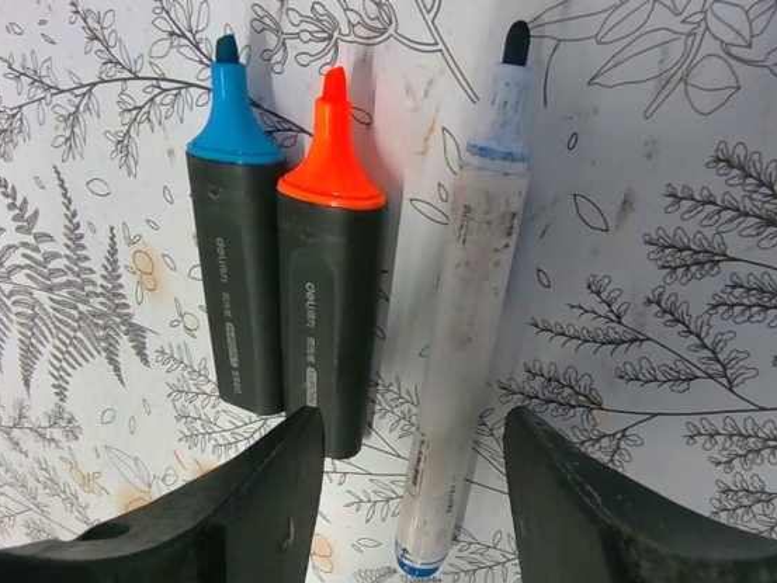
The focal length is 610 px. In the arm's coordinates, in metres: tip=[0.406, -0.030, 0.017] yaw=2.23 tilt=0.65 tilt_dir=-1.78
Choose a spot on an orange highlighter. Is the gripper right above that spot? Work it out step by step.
Orange highlighter: pixel (329, 197)
Going straight down, the gripper lands at: (420, 410)
Error right in the image ≈ -0.018 m
Error up in the image ≈ 0.053 m
Image right, in the arm's axes = (cos(yaw), sin(yaw)) = (cos(2.23), sin(2.23)) = (-0.612, 0.790)
Image up, in the arm's axes = (-sin(yaw), cos(yaw)) = (-0.790, -0.612)
Move = error right × image right + error up × image up = -0.018 × (-0.612, 0.790) + 0.053 × (-0.790, -0.612) = (-0.031, -0.047) m
Target = tip + move = (0.406, -0.030) + (-0.031, -0.047) = (0.375, -0.077) m
Length of the move = √((-0.031)² + (-0.047)²) = 0.056 m
Lined up (within 0.02 m)? 0.056 ≥ 0.02, so no
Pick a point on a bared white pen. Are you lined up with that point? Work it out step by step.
Bared white pen: pixel (495, 165)
Going straight down, the gripper lands at: (420, 410)
Error right in the image ≈ 0.018 m
Error up in the image ≈ 0.061 m
Image right, in the arm's axes = (cos(yaw), sin(yaw)) = (cos(2.23), sin(2.23)) = (-0.612, 0.790)
Image up, in the arm's axes = (-sin(yaw), cos(yaw)) = (-0.790, -0.612)
Move = error right × image right + error up × image up = 0.018 × (-0.612, 0.790) + 0.061 × (-0.790, -0.612) = (-0.059, -0.023) m
Target = tip + move = (0.406, -0.030) + (-0.059, -0.023) = (0.347, -0.053) m
Length of the move = √((-0.059)² + (-0.023)²) = 0.063 m
Lined up (within 0.02 m)? 0.063 ≥ 0.02, so no
